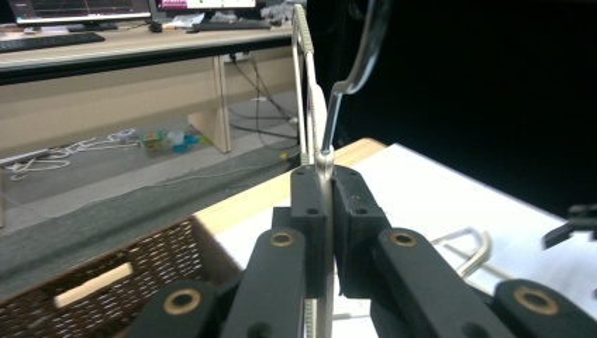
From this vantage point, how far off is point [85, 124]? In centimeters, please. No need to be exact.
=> approx. 137 centimeters
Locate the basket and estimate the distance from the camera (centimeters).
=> [106, 296], 37 centimeters
